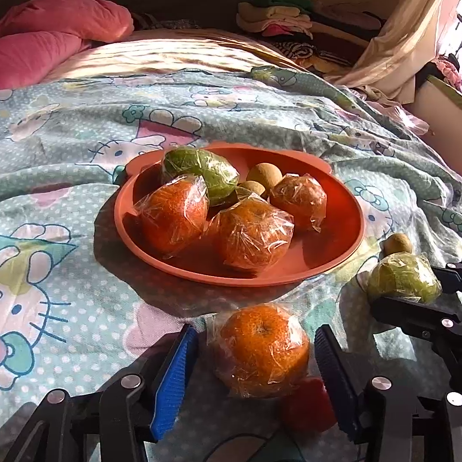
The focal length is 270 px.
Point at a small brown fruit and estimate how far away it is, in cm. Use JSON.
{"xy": [397, 242], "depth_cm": 17.7}
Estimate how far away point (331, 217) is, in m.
0.180
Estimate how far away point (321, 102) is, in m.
0.368
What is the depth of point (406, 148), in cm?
32.4
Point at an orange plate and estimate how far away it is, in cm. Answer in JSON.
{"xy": [346, 207], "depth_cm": 17.5}
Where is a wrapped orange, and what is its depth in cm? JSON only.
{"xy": [264, 350], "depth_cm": 9.3}
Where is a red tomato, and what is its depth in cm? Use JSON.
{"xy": [307, 406], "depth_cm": 10.0}
